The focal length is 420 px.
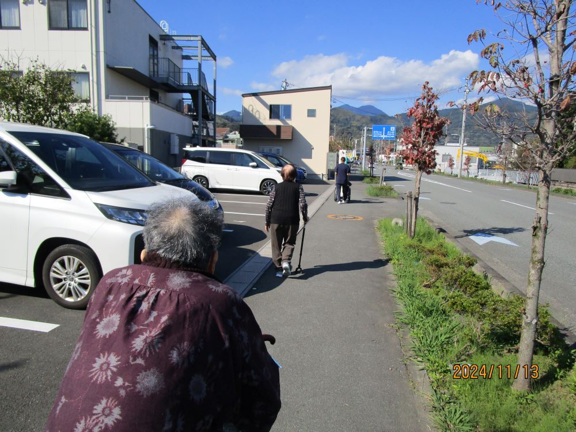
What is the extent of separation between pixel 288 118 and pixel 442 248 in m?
27.1

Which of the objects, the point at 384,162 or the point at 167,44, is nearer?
the point at 384,162

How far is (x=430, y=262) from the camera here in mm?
5797

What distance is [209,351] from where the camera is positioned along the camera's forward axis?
1.45m

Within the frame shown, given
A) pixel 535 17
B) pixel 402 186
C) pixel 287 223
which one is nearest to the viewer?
pixel 535 17

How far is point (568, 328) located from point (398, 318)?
189 cm

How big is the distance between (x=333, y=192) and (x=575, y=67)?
61.1ft

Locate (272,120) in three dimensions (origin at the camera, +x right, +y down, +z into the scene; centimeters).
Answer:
(-121, -753, 3294)

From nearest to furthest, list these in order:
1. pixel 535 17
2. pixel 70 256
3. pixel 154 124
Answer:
pixel 535 17 < pixel 70 256 < pixel 154 124

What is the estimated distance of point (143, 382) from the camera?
4.44ft

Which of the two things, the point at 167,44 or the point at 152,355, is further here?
the point at 167,44

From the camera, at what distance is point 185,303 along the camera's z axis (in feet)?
4.78

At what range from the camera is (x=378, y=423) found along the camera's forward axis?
2.96m

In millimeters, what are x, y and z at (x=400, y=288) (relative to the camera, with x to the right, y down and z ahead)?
(1512, 971, 5598)

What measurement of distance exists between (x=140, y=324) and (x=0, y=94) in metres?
11.6

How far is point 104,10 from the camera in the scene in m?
19.2

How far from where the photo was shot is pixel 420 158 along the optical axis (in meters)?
9.41

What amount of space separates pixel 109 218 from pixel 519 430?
4.14 m

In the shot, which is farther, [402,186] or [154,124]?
[402,186]

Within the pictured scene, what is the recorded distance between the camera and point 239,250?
7879mm

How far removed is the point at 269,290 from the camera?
5.73 metres

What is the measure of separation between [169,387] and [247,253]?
6.37 metres

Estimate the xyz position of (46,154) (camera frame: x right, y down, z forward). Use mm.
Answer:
(-2854, -726, 4934)
